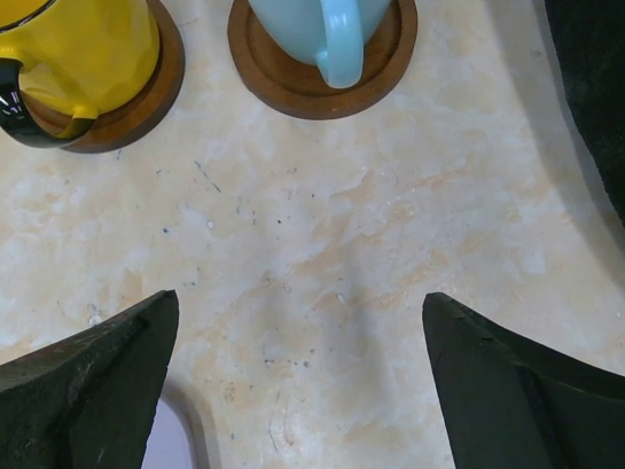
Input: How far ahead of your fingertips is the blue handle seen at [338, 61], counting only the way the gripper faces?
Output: 3.0 in.
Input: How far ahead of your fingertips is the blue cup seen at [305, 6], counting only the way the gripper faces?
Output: 4.3 in.
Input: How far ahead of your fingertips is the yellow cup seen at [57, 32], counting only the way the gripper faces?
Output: 4.2 in.
